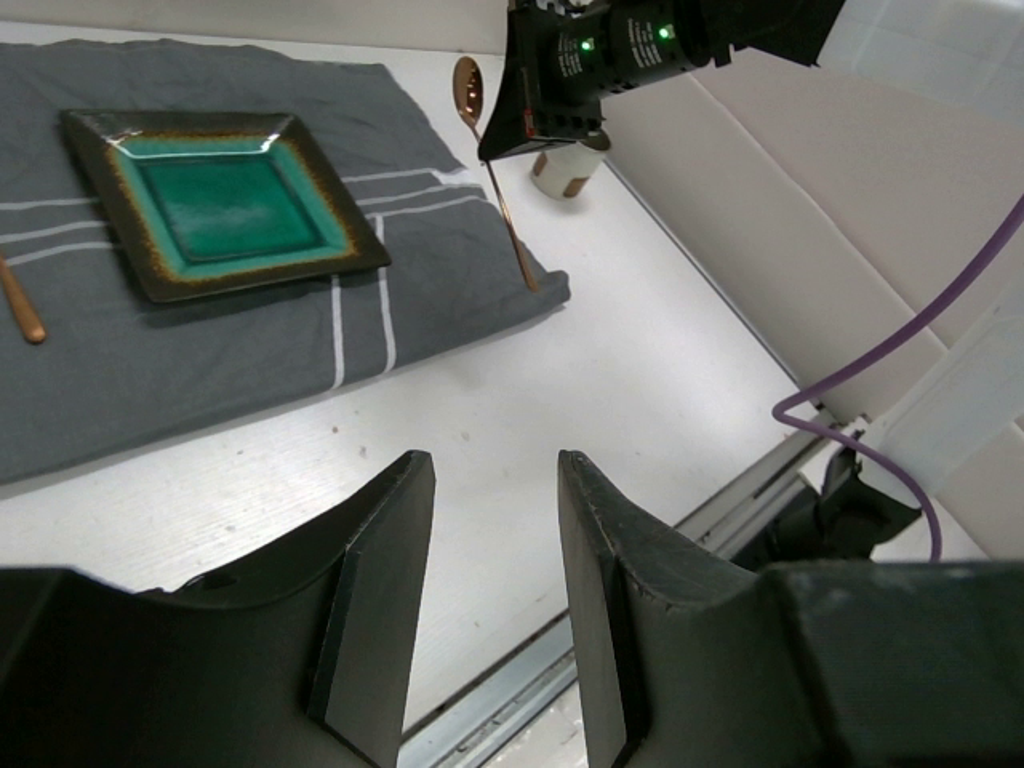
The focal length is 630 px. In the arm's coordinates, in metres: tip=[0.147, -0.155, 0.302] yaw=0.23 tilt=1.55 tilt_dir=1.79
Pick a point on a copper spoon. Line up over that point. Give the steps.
Copper spoon: at (468, 84)
Going straight down, the gripper lands at: (296, 704)
Offset right in the picture ≈ 0.016 m
Offset up in the picture ≈ 0.394 m
Picture right, in the arm's axes = (cos(yaw), sin(yaw)) = (cos(0.23), sin(0.23)) = (0.974, 0.228)
Picture up, in the arm's axes = (-sin(yaw), cos(yaw)) = (-0.228, 0.974)
Move = offset right · picture right + offset up · picture up = 0.016 · (0.974, 0.228) + 0.394 · (-0.228, 0.974) = (-0.074, 0.387) m
Goal = tip + move = (0.147, -0.155) + (-0.074, 0.387) = (0.073, 0.232) m
Distance to move = √((-0.074)² + 0.387²) = 0.394 m
Lined up to begin with (within 0.02 m)? 0.394 ≥ 0.02, so no
